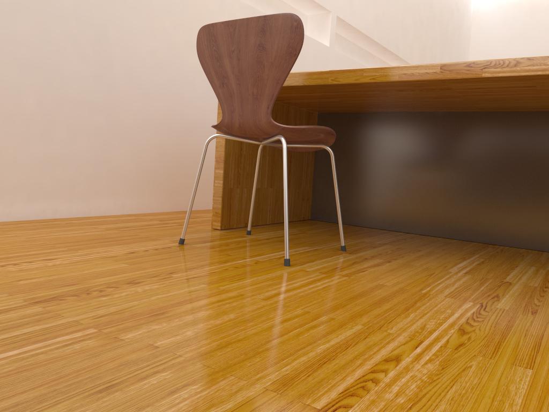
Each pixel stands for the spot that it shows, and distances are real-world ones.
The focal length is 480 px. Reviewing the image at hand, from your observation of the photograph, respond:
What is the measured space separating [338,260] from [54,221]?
1.13 metres

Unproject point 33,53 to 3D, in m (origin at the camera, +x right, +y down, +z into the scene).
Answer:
(-0.91, -0.57, 1.80)

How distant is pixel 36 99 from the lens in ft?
5.98

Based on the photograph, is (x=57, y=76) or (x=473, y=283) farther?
(x=57, y=76)

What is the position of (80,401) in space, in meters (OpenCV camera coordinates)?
(-0.22, 0.22, 0.53)

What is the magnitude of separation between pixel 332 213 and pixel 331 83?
946mm

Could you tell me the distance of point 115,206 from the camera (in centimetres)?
218

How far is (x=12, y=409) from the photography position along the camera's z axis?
50 cm

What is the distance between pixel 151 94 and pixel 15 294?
1555mm

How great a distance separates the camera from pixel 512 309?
102 cm

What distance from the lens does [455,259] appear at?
5.21 feet

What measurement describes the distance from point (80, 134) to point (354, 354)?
1.67m

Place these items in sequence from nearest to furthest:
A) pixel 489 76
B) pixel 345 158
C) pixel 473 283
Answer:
pixel 473 283 < pixel 489 76 < pixel 345 158

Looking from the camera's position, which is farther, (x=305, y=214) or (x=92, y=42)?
(x=305, y=214)

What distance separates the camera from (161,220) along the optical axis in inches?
82.1

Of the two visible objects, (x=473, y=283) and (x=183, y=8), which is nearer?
(x=473, y=283)

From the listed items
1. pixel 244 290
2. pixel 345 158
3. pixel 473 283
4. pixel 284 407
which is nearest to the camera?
pixel 284 407

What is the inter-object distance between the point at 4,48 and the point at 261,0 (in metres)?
1.98

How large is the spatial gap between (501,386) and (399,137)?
5.59ft

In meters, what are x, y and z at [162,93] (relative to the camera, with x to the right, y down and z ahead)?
(-0.55, -0.55, 2.34)

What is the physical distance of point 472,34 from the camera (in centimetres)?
721

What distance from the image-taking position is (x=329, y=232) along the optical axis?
6.76ft

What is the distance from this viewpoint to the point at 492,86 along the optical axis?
4.77ft
